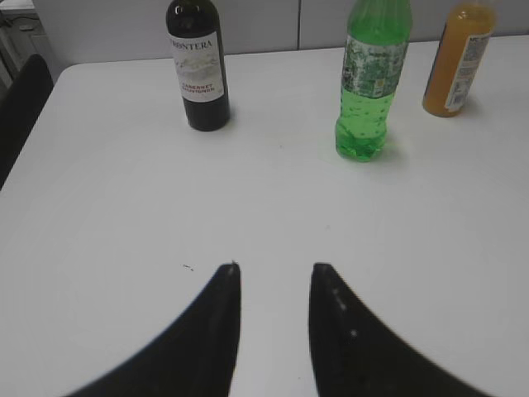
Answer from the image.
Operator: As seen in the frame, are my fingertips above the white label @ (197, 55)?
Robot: no
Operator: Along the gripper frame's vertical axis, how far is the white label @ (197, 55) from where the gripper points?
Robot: up by 5.0 cm
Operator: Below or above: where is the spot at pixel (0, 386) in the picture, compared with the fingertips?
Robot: below
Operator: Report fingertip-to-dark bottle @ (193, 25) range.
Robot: 40.5 cm
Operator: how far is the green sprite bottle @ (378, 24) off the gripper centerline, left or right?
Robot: right by 10.0 cm
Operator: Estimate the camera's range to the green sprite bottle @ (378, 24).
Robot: 37.9 cm
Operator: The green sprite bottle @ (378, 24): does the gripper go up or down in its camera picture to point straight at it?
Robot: up
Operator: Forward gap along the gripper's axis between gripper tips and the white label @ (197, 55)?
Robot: 39.7 cm
